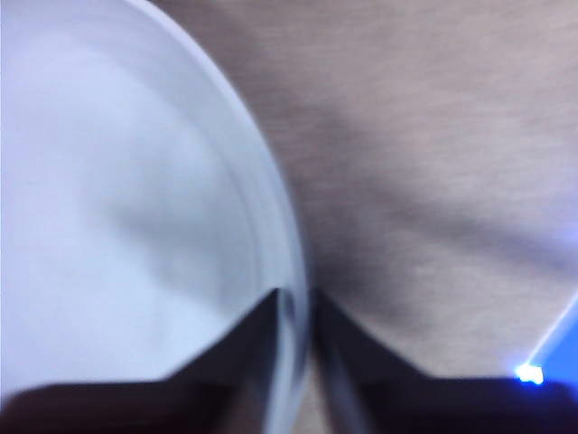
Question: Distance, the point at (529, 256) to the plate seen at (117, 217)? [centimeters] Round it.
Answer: ~15 cm

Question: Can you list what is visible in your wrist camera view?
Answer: A white plate-like object, dark gripper fingers, a bright blue object

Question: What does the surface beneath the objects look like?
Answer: A brownish-grey, slightly mottled surface

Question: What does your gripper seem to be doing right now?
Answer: Gripping the rim of a round white object

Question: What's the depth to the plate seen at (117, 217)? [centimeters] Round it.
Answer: It's roughly 16 cm from the lens.

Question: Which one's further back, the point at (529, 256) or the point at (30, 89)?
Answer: It would be the point at (30, 89).

